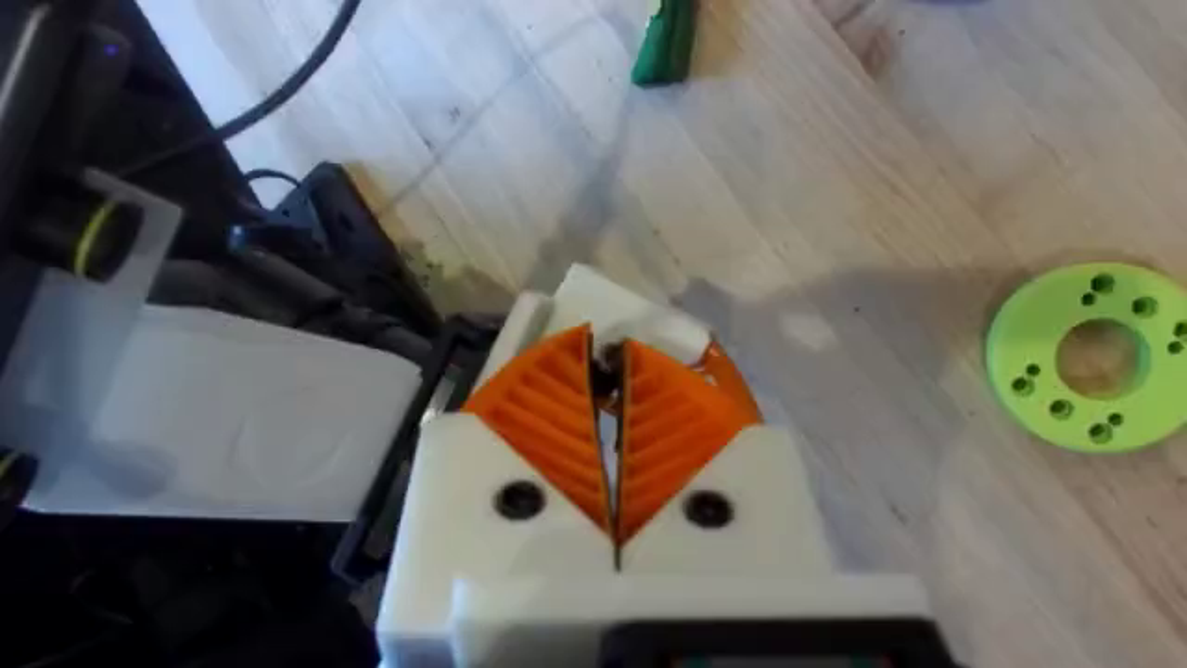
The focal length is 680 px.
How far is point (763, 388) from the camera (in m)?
0.38
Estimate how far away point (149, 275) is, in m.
0.17
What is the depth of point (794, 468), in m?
0.15
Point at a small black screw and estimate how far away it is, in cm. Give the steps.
Location: (522, 494)
Edge pixels: (494, 501), (544, 501)
Apparent size = 544 - 494 = 50 px
True size ≈ 1.0 cm
Distance = focal length · true size / apparent size = 680 · 1.0 / 50 = 13.6 cm
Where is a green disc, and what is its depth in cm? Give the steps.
Location: (1085, 294)
Edge pixels: (1086, 264), (1086, 451)
Apparent size = 451 - 264 = 187 px
True size ≈ 8.7 cm
Distance = focal length · true size / apparent size = 680 · 8.7 / 187 = 31.6 cm
